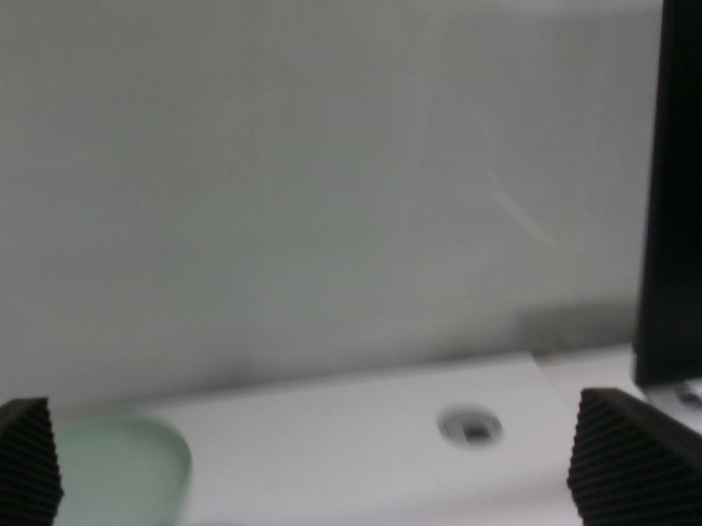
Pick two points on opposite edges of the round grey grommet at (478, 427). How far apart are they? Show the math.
Physical span ≈ 5.6 cm
Endpoints: (439, 427), (502, 427)
Span in pixels = 502 - 439 = 63 px
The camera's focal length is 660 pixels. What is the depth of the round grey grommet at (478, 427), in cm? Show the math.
Distance = focal length × physical span / span in pixels = 660 × 5.6 / 63 = 58.7 cm
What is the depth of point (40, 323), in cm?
63.6
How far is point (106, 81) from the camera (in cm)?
54.9
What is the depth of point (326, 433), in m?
0.61
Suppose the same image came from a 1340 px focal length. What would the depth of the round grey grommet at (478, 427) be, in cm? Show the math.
Distance = focal length × physical span / span in pixels = 1340 × 5.6 / 63 = 119.1 cm
